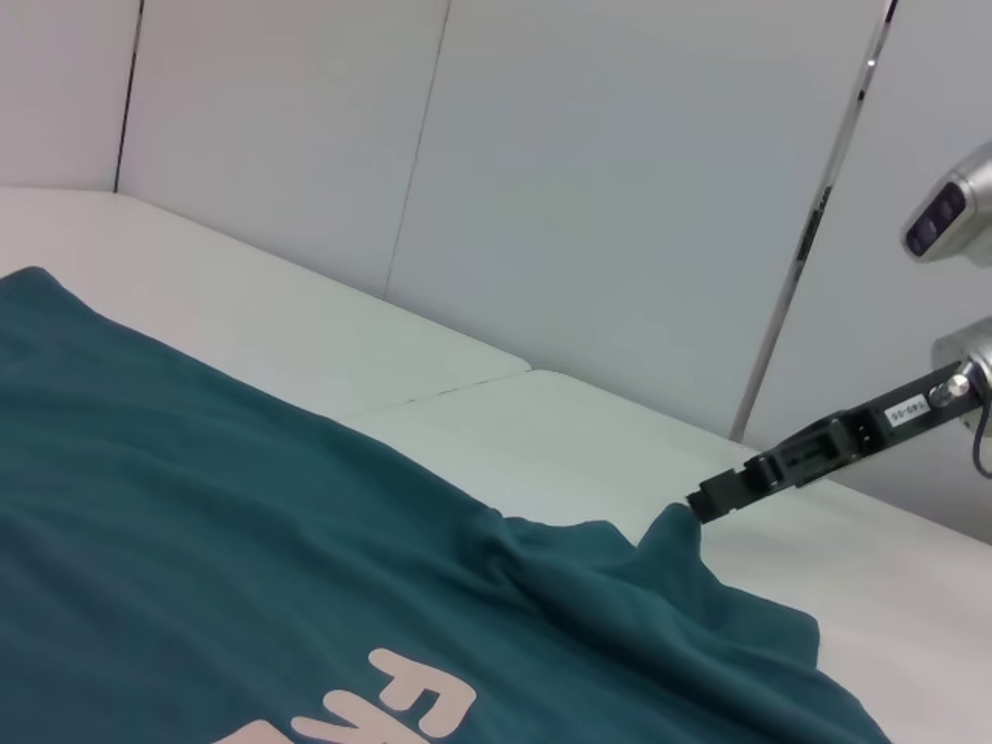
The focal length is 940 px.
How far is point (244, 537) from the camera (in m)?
0.438
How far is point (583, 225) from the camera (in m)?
0.870
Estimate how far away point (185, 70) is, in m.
1.053
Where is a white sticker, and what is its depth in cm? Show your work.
Location: (910, 409)
Endpoints: (888, 420), (926, 401)
Apparent size = √((926 − 888)² + (420 − 401)²) = 42 px
True size ≈ 2.3 cm
Depth = focal length × true size / apparent size = 940 × 2.3 / 42 = 51.5 cm
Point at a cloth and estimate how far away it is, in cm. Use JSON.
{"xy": [233, 572], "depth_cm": 40.7}
